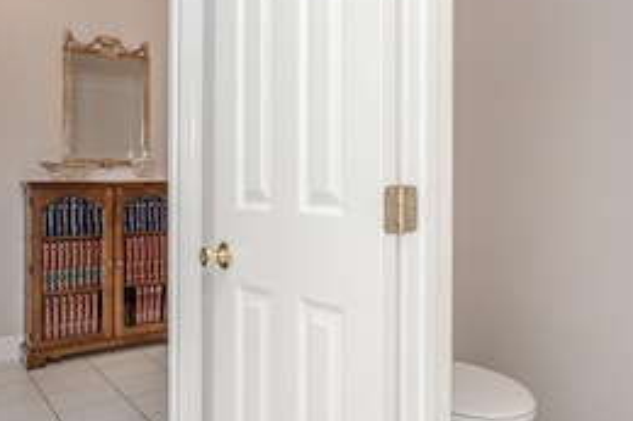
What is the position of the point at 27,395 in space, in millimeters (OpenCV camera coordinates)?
(-1414, 926, 3471)

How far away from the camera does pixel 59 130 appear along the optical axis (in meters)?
4.19

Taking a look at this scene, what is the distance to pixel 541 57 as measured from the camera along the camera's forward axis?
214cm

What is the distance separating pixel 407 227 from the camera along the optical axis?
3.78 feet

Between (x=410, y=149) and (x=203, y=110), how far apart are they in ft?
3.34

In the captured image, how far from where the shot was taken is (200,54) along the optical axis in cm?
199

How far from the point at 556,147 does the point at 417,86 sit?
1168 millimetres

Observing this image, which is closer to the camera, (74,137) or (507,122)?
(507,122)

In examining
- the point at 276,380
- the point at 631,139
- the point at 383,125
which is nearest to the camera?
the point at 383,125

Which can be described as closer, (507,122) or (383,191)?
(383,191)

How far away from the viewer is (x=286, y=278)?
1.37m

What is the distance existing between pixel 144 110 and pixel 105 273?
1.16m

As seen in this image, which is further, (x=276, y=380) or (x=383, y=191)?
(x=276, y=380)

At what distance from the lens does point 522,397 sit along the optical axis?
177 cm

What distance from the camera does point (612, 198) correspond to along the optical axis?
1.91m

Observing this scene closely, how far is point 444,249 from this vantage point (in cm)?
123

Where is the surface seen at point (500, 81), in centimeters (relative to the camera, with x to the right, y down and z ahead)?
(76, -53, 233)

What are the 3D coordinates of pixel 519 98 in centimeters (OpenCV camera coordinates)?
(81, -44, 224)

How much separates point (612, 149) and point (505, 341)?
0.90 metres

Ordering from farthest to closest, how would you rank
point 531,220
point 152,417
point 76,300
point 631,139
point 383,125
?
point 76,300 > point 152,417 > point 531,220 > point 631,139 > point 383,125

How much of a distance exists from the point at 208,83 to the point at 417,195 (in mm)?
1072

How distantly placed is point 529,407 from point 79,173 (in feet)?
11.2

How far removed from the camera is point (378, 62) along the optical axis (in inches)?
44.2
